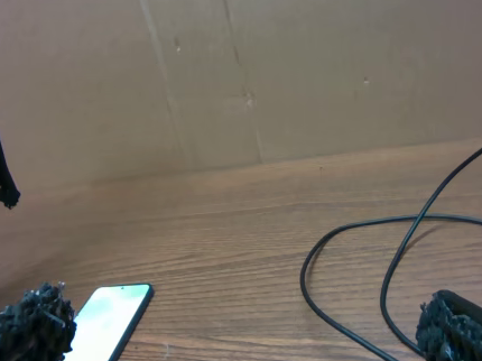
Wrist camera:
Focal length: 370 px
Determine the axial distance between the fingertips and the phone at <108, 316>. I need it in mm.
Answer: approx. 205 millimeters
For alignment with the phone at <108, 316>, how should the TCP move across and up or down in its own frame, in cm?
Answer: left: 15.1 centimeters, then down: 21.7 centimeters
